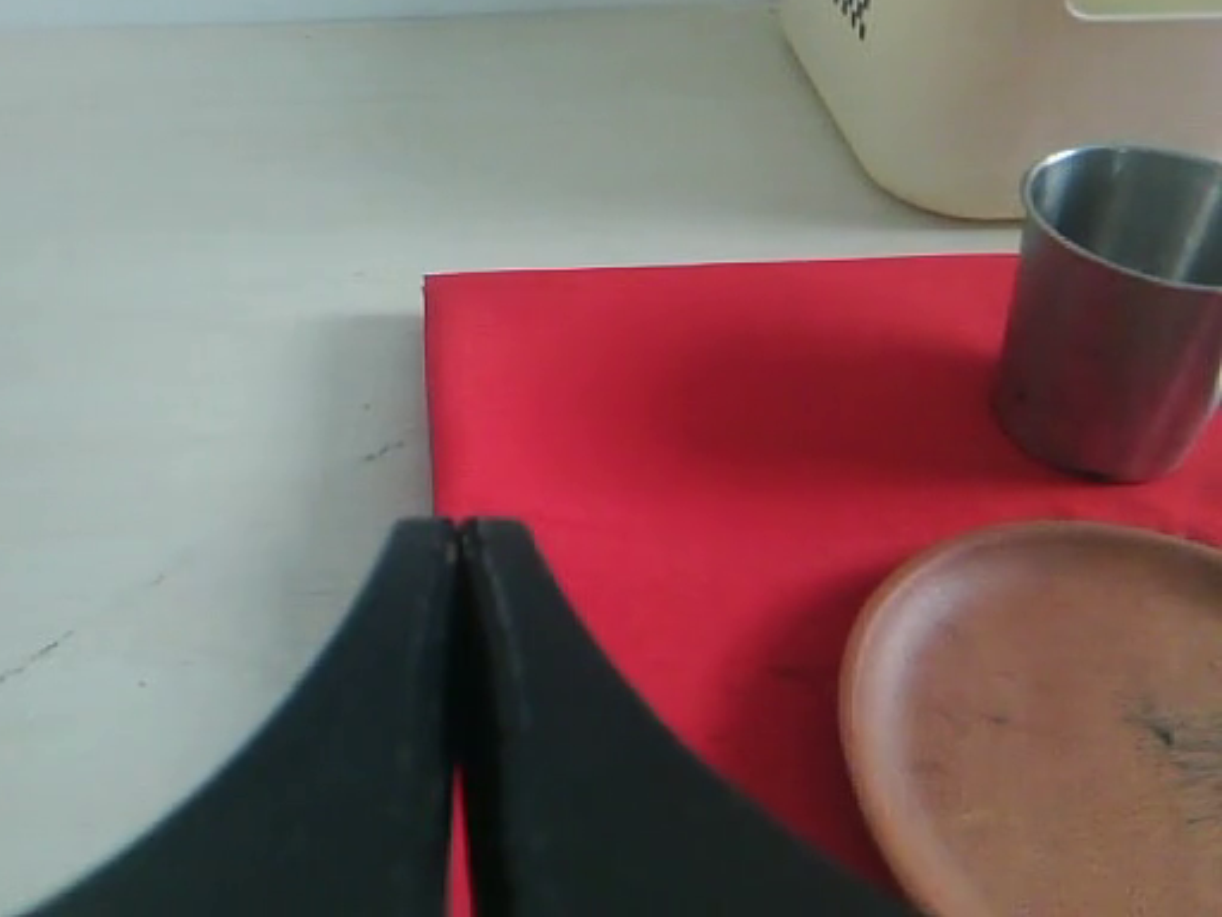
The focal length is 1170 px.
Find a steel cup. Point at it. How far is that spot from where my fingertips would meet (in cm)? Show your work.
Where the fingertips would meet: at (470, 604), depth ~ 12.0 cm
Steel cup: at (1113, 311), depth ~ 31.4 cm
Ahead = object depth - fingertip depth = 31.4 - 12.0 = 19.4 cm
Right of the fingertips ~ 17.3 cm
Down from the fingertips ~ -2.6 cm
Distance = sqrt(ahead**2 + right**2 + down**2) = sqrt(19.4**2 + 17.3**2 + (-2.6)**2) = 26.1 cm
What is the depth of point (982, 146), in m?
0.449
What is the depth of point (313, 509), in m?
0.356
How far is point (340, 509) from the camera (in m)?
0.356
